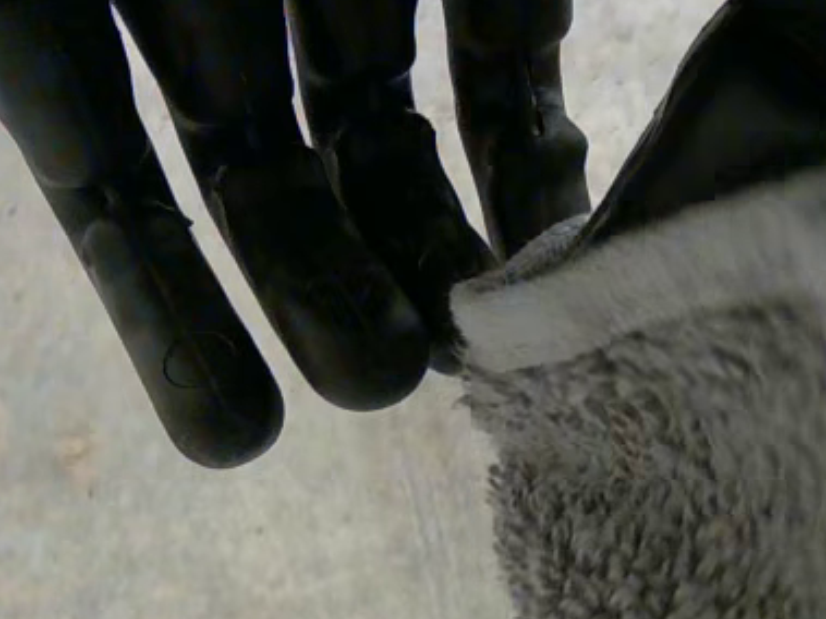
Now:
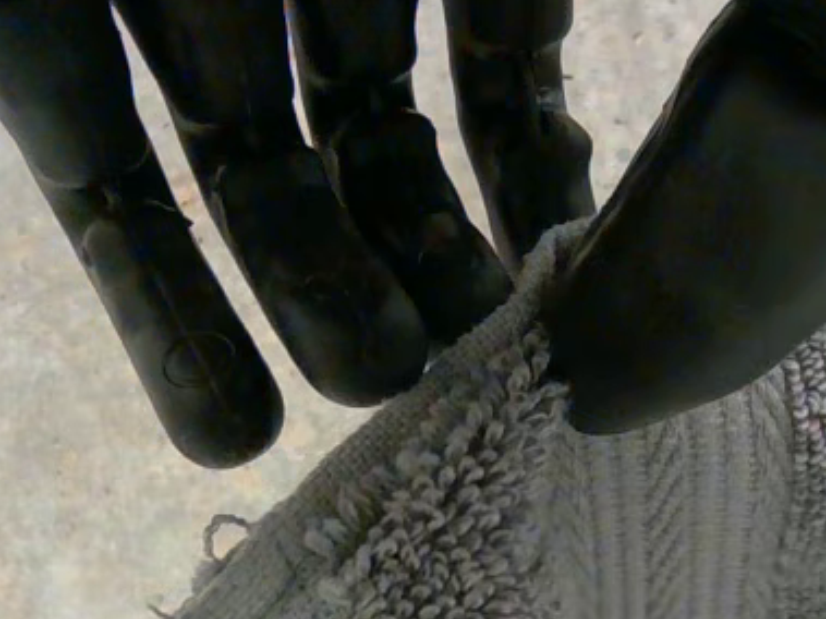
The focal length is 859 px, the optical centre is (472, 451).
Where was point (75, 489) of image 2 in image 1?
out of view
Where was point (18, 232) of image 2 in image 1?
out of view
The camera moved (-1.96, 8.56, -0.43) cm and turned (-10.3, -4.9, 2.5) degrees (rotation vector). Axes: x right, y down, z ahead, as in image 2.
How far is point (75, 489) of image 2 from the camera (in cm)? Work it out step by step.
In image 1: out of view, so can't triangulate
Depth by eye ~ 62.5 cm
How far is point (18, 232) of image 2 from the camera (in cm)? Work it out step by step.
In image 1: out of view, so can't triangulate
Depth by eye ~ 59.7 cm
